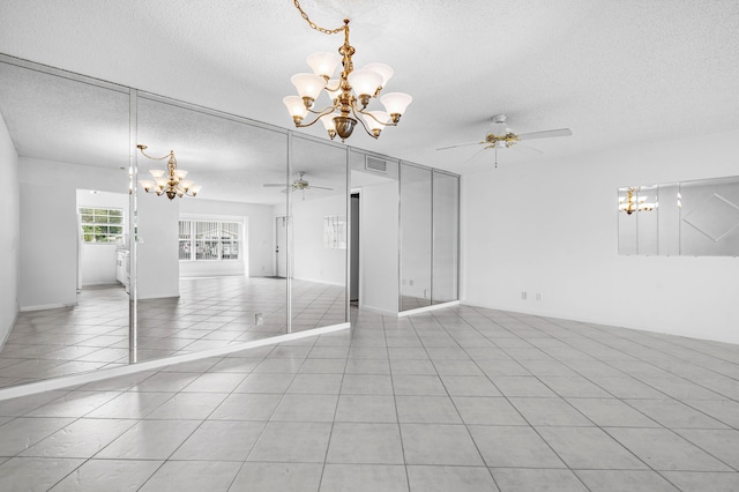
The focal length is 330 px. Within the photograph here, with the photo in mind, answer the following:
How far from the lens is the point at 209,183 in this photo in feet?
15.4

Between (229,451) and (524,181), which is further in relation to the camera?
(524,181)

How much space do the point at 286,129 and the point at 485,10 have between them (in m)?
2.79

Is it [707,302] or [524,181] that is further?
[524,181]

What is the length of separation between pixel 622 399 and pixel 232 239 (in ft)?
30.2

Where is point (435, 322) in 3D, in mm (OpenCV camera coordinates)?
(1051, 1215, 5301)

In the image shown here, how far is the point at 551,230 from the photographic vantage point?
5.80 m

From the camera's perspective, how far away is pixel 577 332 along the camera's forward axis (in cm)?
478

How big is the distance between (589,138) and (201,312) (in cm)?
627

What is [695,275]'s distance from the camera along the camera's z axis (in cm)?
451

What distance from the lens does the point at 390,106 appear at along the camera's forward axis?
239 cm

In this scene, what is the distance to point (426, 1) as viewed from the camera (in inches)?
80.3

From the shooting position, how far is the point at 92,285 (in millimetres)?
6562

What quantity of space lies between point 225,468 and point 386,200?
4.76 meters

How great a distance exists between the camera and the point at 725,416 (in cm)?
240

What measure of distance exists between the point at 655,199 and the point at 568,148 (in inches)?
54.7

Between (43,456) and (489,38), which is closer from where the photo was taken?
(43,456)

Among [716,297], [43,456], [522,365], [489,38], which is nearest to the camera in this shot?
[43,456]

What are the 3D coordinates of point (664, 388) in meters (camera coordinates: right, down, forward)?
(2.53, 1.22, 2.87)

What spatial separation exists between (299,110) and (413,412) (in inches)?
92.6

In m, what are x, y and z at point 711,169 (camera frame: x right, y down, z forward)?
(4.50, -1.01, 4.40)

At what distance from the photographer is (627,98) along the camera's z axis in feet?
11.0

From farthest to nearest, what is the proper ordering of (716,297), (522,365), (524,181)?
(524,181) → (716,297) → (522,365)
